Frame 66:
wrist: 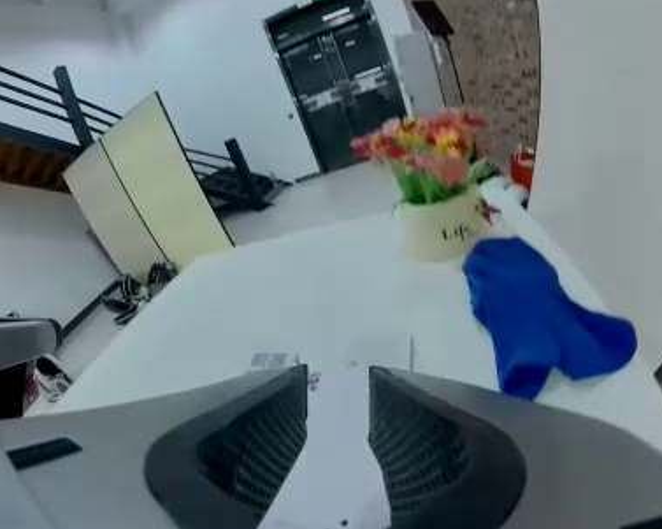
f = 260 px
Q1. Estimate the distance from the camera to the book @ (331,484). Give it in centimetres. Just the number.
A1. 16

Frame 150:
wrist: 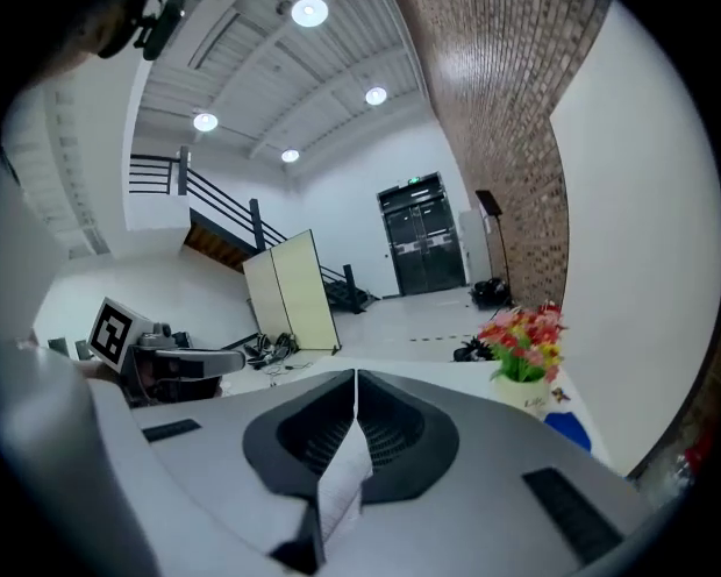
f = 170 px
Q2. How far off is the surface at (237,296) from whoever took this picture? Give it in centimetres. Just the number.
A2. 398

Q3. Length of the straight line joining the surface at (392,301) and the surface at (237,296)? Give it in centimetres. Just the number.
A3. 423

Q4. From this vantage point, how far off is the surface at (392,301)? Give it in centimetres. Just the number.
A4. 501

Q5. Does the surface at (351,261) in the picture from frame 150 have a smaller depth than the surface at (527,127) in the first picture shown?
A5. No

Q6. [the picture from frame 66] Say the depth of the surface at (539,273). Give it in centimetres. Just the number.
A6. 20

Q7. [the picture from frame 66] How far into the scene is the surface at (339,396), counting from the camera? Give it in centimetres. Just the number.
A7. 23

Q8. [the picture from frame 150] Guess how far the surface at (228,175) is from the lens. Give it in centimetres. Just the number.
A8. 375

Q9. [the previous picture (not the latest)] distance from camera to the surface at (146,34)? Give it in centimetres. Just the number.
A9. 376

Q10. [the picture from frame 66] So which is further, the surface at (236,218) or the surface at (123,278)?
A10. surface at (236,218)

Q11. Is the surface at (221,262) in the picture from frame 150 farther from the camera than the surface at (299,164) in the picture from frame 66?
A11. No

